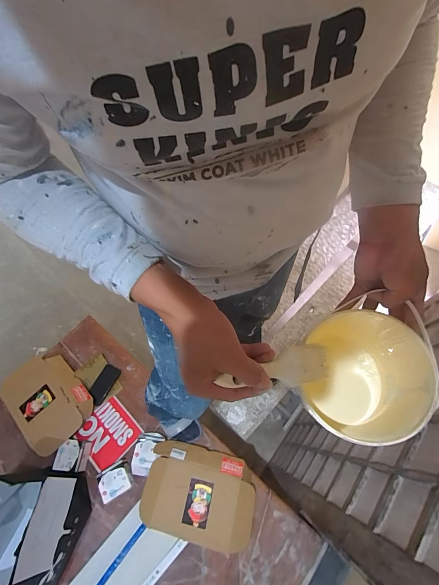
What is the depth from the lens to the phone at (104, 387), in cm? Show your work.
Opposite edges: (118, 368), (94, 406)
Real size across the line of sight ≈ 17.7 cm
Size in the image = √((118 − 94)² + (406 − 368)²) = 45 px
Focal length ≈ 290 px
Distance from the camera = focal length × real size / size in the image = 290 × 17.7 / 45 = 114.1 cm
